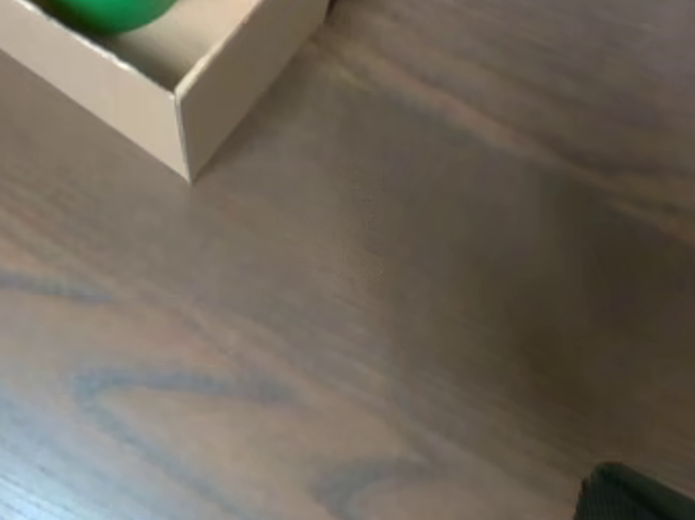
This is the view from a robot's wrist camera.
(1) Length of the straight line joining the surface at (402,383) and the surface at (300,446)? Answer in a sentence.
Solution: I'd say 6.3 centimeters.
(2) Which one is less deep in the scene, the surface at (679,192) or the surface at (407,419)? Answer in a sentence.
Solution: The surface at (407,419) sits closer.
(3) camera to the surface at (447,202) distance pls
Answer in a sentence.
Solution: The camera is 40.2 centimeters from the surface at (447,202).
(4) How far off is the surface at (402,383) from whoever took this picture? Tell me briefly.
Solution: Somewhere near 37.1 centimeters.
(5) So how far away from us is the surface at (300,446) in this picture? Answer in a sentence.
Solution: I'd say 35.4 centimeters.
(6) depth check: the surface at (659,81) beyond the surface at (41,276)?
Solution: Yes
(7) What distance separates the surface at (41,276) from the surface at (659,81)? Tell me briefly.
Solution: Somewhere around 37.9 centimeters.
